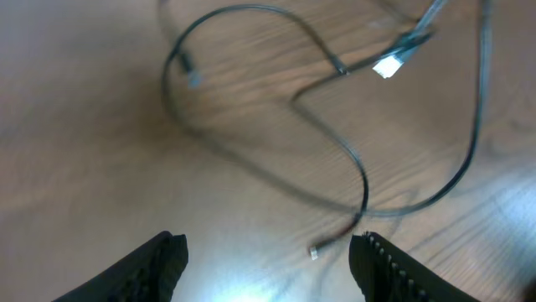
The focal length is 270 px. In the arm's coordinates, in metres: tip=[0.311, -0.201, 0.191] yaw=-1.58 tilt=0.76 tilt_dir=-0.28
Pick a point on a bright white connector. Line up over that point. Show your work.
Bright white connector: pixel (387, 65)
Going straight down, the gripper lands at: (221, 234)
Offset right in the picture ≈ 0.223 m
Offset up in the picture ≈ 0.231 m
Picture right, in the arm's axes = (cos(yaw), sin(yaw)) = (cos(-1.58), sin(-1.58)) = (-0.009, -1.000)
Picture up, in the arm's axes = (-sin(yaw), cos(yaw)) = (1.000, -0.009)
Move = offset right × picture right + offset up × picture up = 0.223 × (-0.009, -1.000) + 0.231 × (1.000, -0.009) = (0.229, -0.225) m
New position = tip + move = (0.311, -0.201) + (0.229, -0.225) = (0.540, -0.426) m
Length of the move = √(0.229² + (-0.225)²) = 0.321 m
Lined up to begin with (within 0.02 m)? 0.321 ≥ 0.02, so no
